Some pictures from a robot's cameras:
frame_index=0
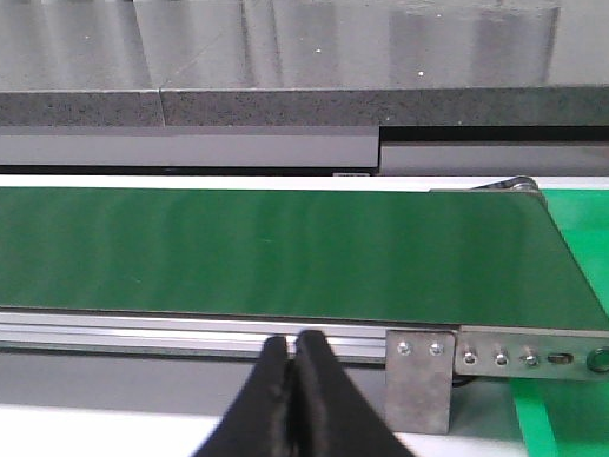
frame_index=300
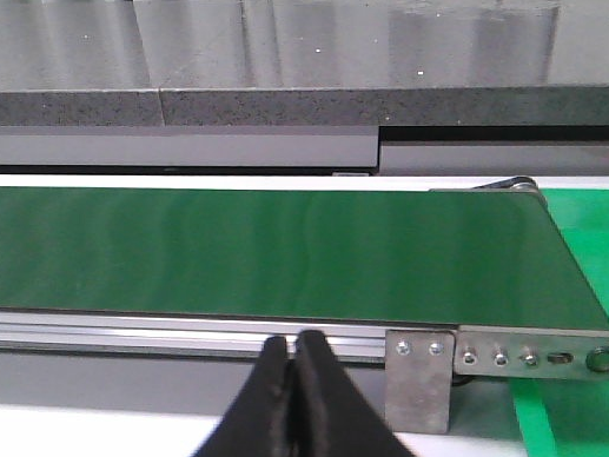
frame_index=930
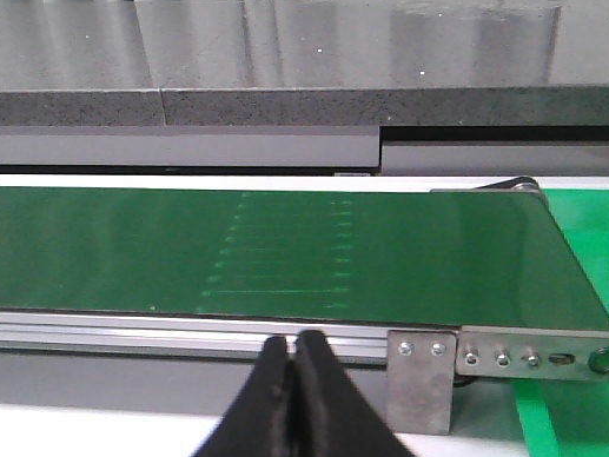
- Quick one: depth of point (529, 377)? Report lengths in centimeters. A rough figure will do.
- About 29 centimeters
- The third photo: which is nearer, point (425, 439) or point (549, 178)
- Point (425, 439)
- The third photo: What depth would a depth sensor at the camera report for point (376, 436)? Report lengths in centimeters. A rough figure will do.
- About 8 centimeters
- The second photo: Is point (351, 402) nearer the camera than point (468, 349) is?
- Yes
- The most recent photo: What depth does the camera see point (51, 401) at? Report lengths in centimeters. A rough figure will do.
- About 35 centimeters
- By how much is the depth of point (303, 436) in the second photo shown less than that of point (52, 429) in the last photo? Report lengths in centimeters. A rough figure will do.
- 24 centimeters
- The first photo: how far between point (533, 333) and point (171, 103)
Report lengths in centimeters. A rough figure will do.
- About 43 centimeters
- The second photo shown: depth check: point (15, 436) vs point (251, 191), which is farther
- Point (251, 191)
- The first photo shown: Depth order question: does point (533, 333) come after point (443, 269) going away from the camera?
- No
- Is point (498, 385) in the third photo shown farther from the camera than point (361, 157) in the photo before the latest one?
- No
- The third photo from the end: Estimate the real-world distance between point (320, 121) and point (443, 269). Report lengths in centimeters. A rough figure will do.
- About 29 centimeters
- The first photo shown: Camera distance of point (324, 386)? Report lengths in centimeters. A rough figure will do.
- About 9 centimeters
